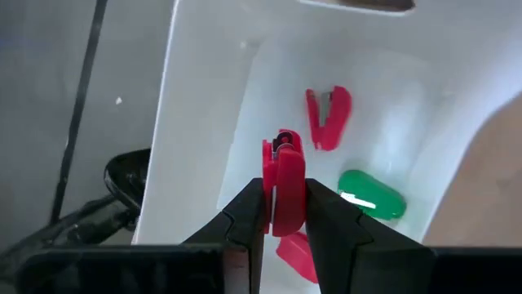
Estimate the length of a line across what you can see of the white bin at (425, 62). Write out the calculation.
True size ≈ 18.4 cm
Edges: (157, 121), (484, 121)
Size in pixels = 484 − 157 = 327 px
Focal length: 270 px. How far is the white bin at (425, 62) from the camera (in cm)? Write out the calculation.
Distance = focal length × true size ÷ size in pixels = 270 × 18.4 ÷ 327 = 15.2 cm
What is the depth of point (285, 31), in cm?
18.2
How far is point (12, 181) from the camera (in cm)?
193.6
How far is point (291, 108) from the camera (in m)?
0.189
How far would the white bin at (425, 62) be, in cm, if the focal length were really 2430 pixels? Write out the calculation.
Distance = focal length × true size ÷ size in pixels = 2430 × 18.4 ÷ 327 = 136.7 cm
